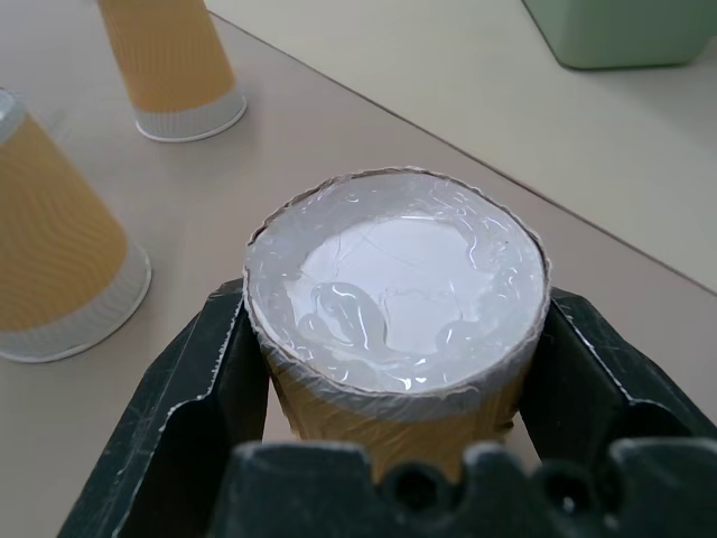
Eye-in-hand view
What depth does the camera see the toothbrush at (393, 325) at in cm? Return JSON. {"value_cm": null}
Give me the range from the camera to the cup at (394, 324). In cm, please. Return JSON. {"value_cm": 7.3}
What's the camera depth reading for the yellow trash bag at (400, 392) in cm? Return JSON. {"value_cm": null}
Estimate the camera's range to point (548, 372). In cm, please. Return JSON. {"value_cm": 7.8}
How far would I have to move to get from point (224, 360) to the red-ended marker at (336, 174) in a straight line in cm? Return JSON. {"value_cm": null}
